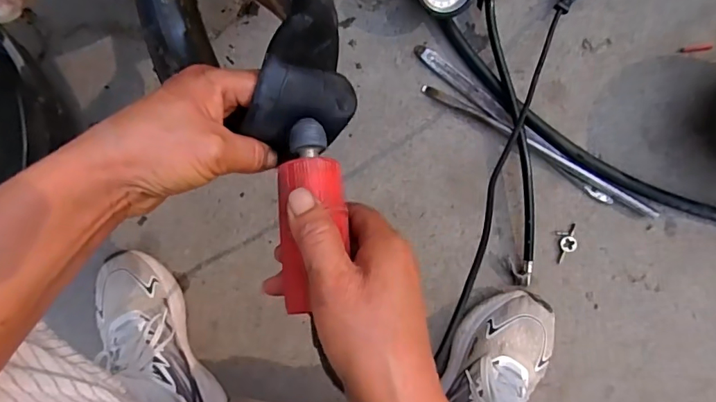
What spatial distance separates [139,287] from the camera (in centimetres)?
57.4

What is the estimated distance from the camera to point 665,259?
1.823ft

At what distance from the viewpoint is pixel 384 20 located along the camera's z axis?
57.3 centimetres

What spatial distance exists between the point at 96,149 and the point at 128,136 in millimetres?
16

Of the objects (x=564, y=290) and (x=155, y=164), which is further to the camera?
(x=564, y=290)

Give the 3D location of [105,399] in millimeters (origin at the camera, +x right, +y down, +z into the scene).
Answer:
(-184, 144, 354)

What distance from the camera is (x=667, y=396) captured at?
1.857 feet

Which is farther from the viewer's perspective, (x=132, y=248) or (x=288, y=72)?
(x=132, y=248)

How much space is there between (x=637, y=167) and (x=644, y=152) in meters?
0.018

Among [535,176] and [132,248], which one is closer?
[535,176]

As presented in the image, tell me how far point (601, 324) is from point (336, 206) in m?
0.444

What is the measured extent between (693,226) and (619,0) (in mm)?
275

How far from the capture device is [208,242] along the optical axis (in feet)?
2.016

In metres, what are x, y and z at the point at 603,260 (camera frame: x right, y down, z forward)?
(0.290, 0.070, 0.563)

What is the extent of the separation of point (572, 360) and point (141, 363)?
49.4cm

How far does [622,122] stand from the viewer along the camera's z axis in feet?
1.800

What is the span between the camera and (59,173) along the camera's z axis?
231mm

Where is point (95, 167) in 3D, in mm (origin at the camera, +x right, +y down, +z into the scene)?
(-132, -17, 237)

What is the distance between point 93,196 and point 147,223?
41.0 cm

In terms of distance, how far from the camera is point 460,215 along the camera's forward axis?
57.6 centimetres

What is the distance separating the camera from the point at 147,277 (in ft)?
1.923

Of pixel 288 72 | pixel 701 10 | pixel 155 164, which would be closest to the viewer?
pixel 155 164

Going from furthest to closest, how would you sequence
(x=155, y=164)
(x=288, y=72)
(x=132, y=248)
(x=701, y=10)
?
(x=132, y=248) > (x=701, y=10) > (x=288, y=72) > (x=155, y=164)
